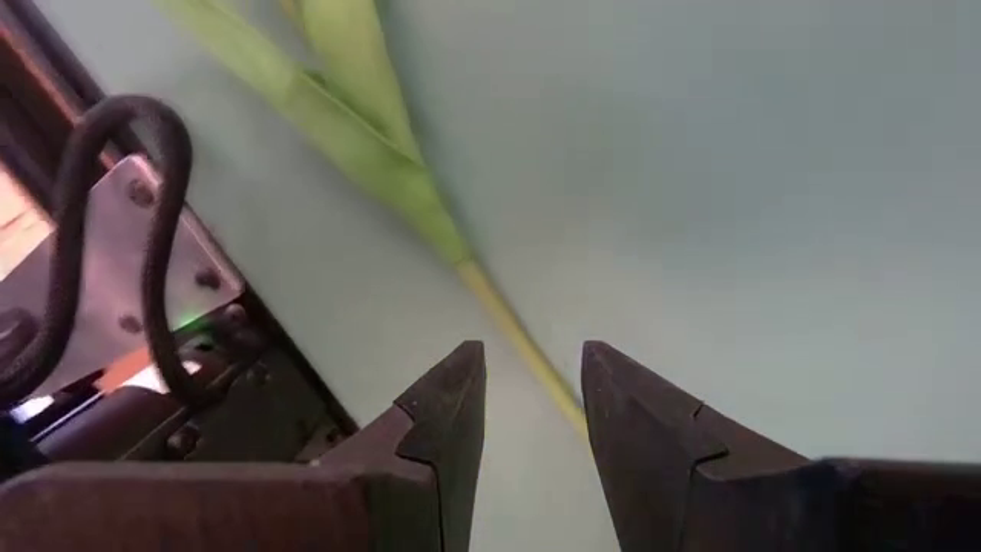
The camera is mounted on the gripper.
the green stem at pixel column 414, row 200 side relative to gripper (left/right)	left
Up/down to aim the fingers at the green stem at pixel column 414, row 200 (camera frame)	up
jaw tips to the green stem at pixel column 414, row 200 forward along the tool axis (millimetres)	36
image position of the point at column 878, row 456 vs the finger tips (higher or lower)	lower
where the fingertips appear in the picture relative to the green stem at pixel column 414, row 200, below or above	below
